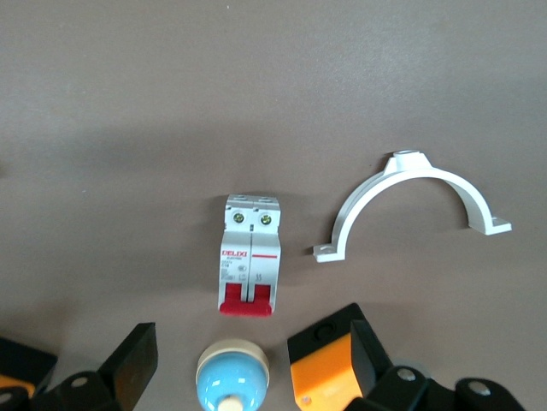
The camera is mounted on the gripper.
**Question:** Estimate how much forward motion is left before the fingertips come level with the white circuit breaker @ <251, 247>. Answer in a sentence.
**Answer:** Measured along the approach axis, the fingertips are short of the white circuit breaker @ <251, 247> by 3.4 cm.

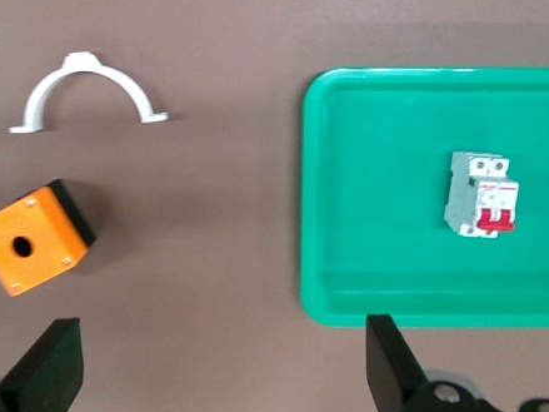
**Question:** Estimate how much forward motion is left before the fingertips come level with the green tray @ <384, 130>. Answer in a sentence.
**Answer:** Measured along the approach axis, the fingertips are short of the green tray @ <384, 130> by 32.2 cm.

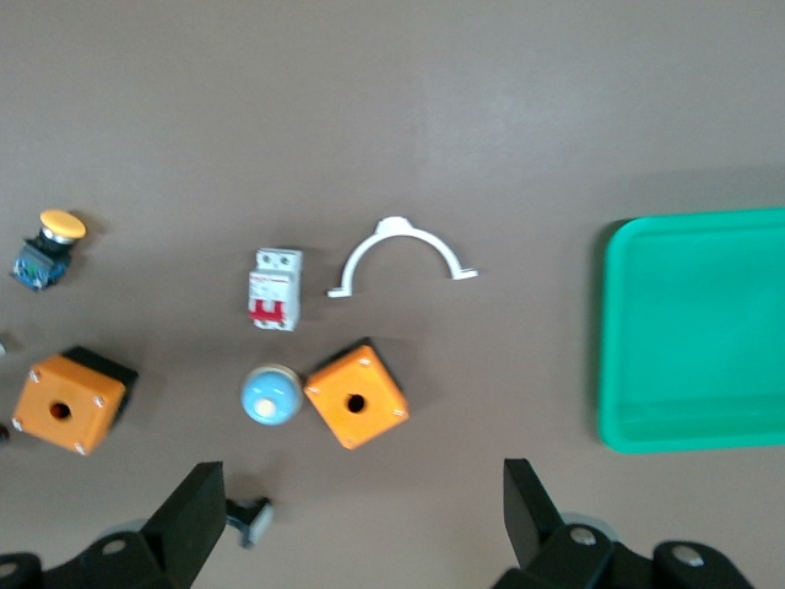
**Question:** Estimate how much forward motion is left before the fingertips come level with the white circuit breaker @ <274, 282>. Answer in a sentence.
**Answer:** Measured along the approach axis, the fingertips are short of the white circuit breaker @ <274, 282> by 28.5 cm.

